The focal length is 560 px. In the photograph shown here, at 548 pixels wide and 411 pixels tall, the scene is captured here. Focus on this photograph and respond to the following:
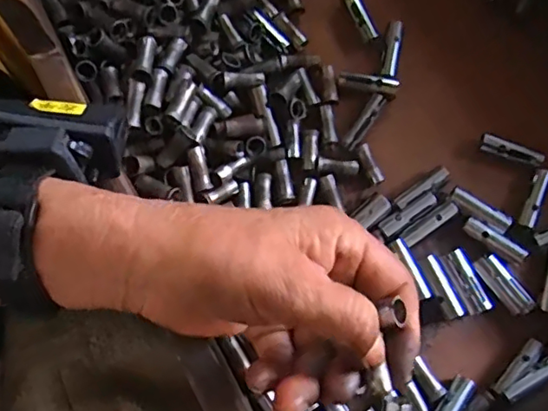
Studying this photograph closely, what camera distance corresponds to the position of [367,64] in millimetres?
360

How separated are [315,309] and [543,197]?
0.189 meters

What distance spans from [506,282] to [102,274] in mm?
219

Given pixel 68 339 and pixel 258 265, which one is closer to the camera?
pixel 258 265

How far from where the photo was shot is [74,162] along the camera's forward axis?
25.5cm

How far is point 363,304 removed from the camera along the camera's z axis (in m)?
0.216

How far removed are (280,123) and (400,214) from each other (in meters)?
0.089

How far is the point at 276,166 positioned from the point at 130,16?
12.1 centimetres

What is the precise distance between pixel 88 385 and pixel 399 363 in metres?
0.185

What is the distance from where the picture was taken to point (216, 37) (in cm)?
34.0

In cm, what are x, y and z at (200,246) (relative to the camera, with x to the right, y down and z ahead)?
(-2.8, 1.6, 21.3)

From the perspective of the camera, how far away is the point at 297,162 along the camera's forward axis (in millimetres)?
337

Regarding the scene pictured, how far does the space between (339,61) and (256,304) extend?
210 mm

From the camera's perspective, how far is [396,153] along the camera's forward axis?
1.141 feet

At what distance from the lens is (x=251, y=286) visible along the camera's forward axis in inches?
8.17

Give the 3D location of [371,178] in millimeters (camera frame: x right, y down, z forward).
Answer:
(58, -16, 334)

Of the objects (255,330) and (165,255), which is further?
(255,330)

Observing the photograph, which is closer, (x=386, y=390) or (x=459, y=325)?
(x=386, y=390)

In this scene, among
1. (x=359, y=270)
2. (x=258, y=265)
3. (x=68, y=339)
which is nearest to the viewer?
(x=258, y=265)

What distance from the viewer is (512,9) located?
14.38 inches

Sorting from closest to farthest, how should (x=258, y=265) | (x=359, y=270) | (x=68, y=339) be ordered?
(x=258, y=265) < (x=359, y=270) < (x=68, y=339)

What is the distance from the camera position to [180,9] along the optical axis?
1.100 feet

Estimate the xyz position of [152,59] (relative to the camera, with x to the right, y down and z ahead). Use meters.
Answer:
(-0.069, -0.083, 0.319)
